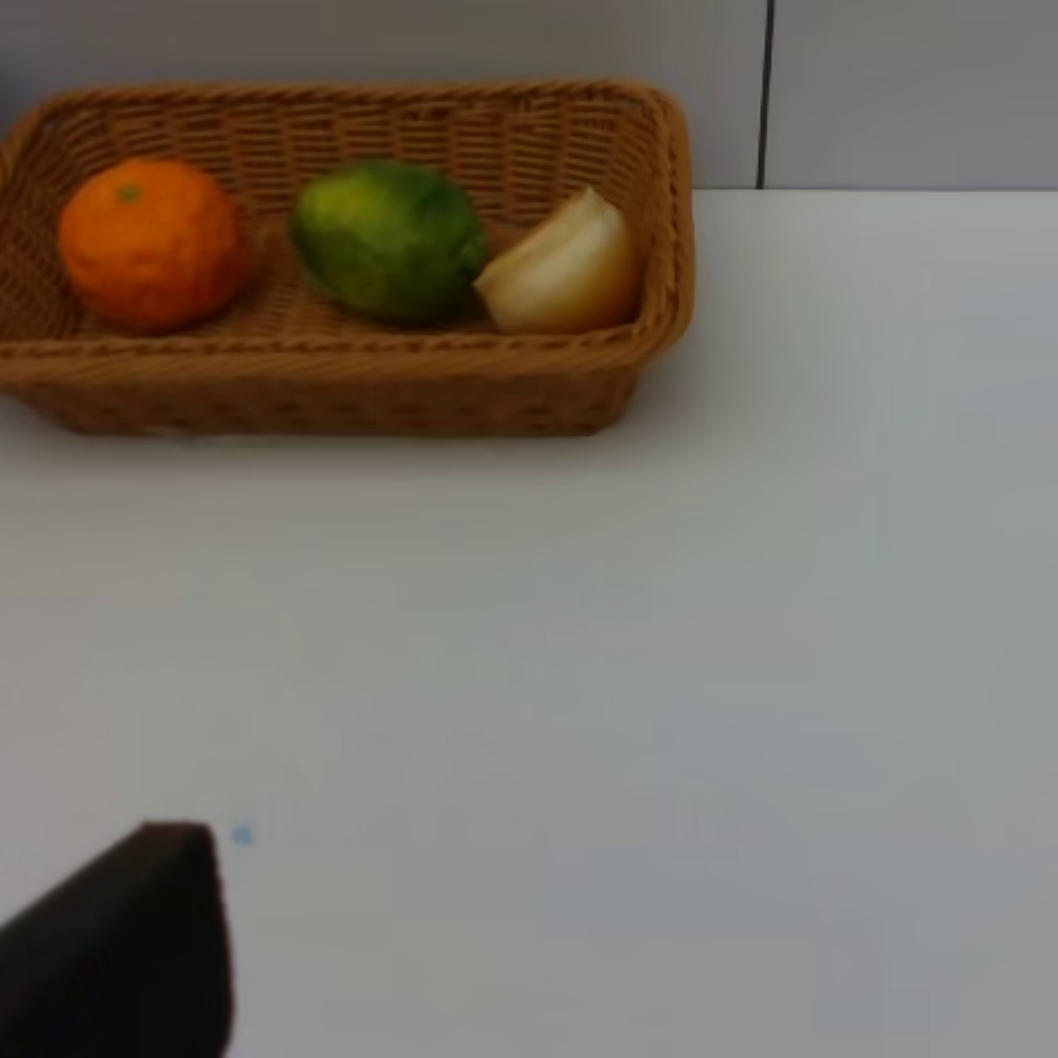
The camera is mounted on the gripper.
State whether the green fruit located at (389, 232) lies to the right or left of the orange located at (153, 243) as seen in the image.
right
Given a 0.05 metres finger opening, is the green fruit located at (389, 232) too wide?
Yes.
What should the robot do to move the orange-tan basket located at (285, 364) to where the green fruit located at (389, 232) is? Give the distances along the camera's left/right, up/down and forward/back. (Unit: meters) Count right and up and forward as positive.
(+0.027, +0.060, +0.052)
